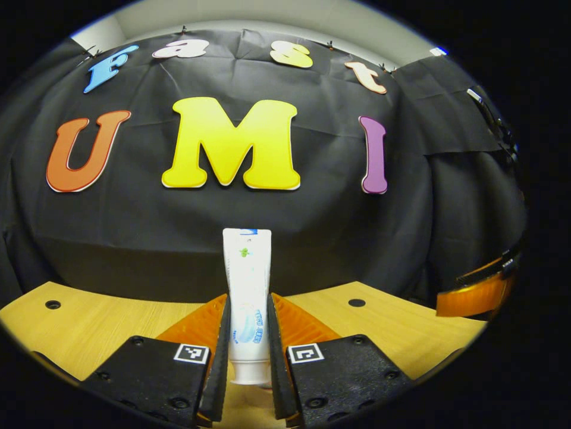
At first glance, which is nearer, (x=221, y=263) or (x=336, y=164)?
(x=221, y=263)

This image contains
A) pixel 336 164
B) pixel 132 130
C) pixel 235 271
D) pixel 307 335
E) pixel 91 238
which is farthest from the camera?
pixel 336 164

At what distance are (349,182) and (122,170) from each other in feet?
2.071

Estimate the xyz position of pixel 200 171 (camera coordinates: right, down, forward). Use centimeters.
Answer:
(-20.2, -11.9, 41.4)

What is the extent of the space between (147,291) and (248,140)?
0.505 meters

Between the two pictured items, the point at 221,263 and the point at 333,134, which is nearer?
the point at 221,263

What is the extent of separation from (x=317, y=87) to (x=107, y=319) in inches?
39.25

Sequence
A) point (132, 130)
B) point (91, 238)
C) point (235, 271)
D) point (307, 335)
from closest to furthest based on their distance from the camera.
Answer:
point (307, 335) → point (235, 271) → point (91, 238) → point (132, 130)

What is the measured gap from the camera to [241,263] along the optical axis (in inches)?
5.24

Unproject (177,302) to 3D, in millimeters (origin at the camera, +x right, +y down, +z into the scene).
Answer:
(-253, 247, 361)

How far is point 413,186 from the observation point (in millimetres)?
696

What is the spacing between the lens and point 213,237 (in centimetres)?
41.4

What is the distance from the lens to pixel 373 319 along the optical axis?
1.143 feet

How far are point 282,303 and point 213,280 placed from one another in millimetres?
348

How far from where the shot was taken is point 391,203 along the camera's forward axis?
2.167 ft

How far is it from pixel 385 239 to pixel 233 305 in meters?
0.694

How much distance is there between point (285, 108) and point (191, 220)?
45.1 cm

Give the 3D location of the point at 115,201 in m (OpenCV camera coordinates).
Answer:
(-0.397, -0.042, 0.315)

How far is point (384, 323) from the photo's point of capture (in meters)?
0.323

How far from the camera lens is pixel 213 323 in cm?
8.9

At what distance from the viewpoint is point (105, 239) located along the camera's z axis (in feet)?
0.961

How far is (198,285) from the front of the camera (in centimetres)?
39.1

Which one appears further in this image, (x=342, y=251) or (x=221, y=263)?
(x=342, y=251)
